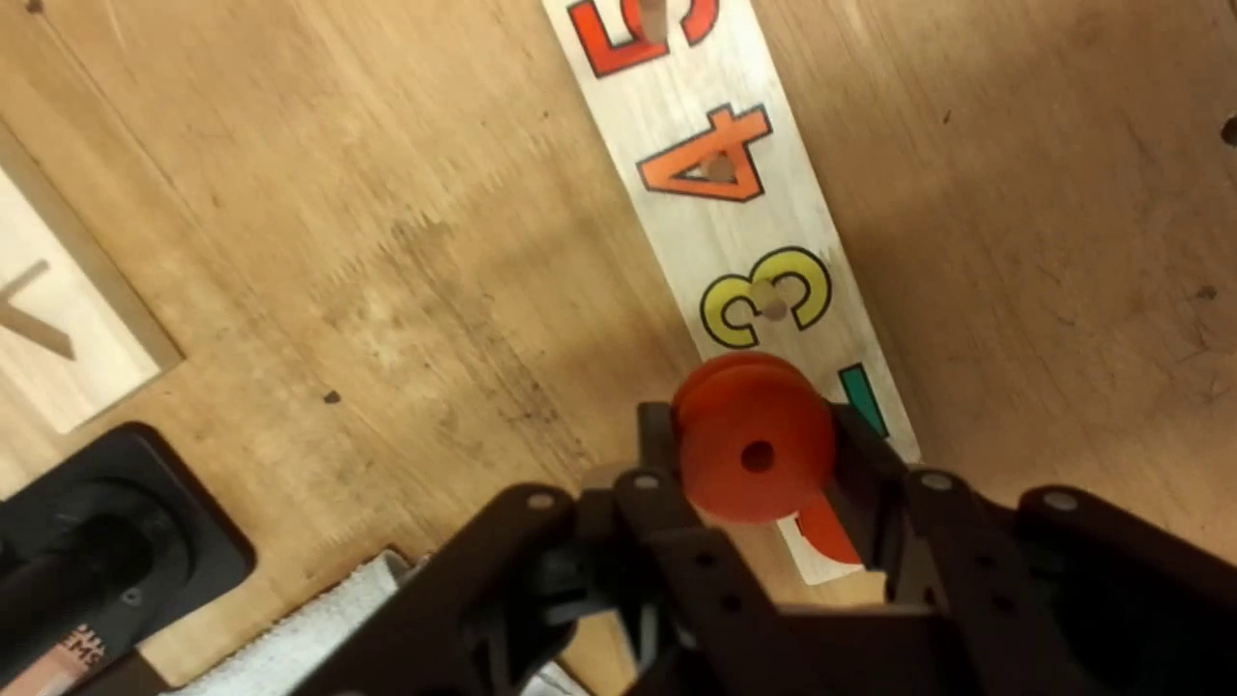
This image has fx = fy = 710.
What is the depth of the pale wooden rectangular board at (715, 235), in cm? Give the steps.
Real size: about 5.5 cm
Edge pixels: (659, 261), (819, 190)
Size in the image = sqrt((819 - 659)^2 + (261 - 190)^2) = 175 px
Distance = focal length * real size / size in the image = 710 * 5.5 / 175 = 22.3 cm
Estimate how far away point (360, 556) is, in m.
0.28
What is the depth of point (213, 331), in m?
0.26
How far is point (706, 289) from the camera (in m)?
0.23
